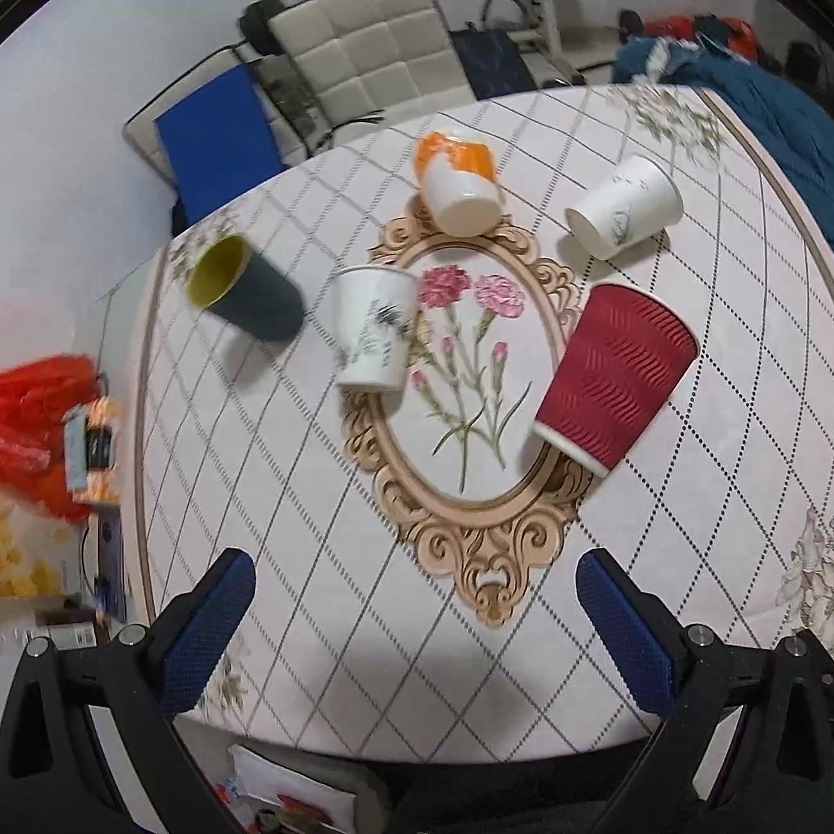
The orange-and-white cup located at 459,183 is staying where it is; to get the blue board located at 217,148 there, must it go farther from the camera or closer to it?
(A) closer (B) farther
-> A
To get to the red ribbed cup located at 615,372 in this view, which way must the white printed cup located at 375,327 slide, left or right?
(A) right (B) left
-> A
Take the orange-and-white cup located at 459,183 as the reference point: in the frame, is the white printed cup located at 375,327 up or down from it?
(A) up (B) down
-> B
